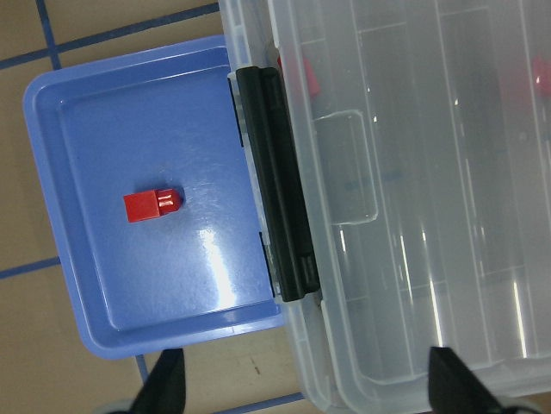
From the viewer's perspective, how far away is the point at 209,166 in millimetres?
470

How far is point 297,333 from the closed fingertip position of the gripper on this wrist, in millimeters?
152

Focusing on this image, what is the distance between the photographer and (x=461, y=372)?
0.124 m

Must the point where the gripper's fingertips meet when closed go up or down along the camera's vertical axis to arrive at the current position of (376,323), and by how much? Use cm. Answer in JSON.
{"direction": "down", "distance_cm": 3.0}

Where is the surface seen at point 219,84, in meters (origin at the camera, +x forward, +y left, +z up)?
(0.461, 0.070, 0.142)

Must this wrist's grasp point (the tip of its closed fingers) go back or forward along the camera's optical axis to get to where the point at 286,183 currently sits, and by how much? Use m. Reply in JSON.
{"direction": "forward", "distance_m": 0.140}

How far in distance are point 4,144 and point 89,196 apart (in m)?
0.117

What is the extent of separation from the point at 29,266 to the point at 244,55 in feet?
1.252

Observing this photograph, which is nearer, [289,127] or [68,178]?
[289,127]

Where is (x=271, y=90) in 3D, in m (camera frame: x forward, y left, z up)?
(0.300, 0.006, 0.087)

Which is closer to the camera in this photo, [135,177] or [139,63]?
[139,63]

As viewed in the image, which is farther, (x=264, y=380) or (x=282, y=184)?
(x=264, y=380)

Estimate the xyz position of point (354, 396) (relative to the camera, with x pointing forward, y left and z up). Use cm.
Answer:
(30.1, -5.7, -14.3)

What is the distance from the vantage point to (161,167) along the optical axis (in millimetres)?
471

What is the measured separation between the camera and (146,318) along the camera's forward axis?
1.590 feet

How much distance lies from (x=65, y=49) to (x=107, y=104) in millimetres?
81

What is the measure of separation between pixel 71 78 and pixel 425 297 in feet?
1.392

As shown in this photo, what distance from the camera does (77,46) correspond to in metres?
0.463

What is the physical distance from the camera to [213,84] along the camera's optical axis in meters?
0.461

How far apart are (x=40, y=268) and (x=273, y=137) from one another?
362mm

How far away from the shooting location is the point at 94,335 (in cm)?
46.4

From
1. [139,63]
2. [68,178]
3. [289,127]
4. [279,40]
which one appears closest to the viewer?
[279,40]

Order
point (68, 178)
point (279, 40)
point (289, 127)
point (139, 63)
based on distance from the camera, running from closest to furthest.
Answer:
point (279, 40) < point (289, 127) < point (139, 63) < point (68, 178)

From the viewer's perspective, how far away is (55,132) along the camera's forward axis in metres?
0.461

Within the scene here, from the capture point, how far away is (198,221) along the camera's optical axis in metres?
0.475

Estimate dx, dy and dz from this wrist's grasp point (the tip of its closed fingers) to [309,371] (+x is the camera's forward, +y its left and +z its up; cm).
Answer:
(14.9, -1.2, -6.9)

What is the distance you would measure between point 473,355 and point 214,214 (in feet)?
0.988
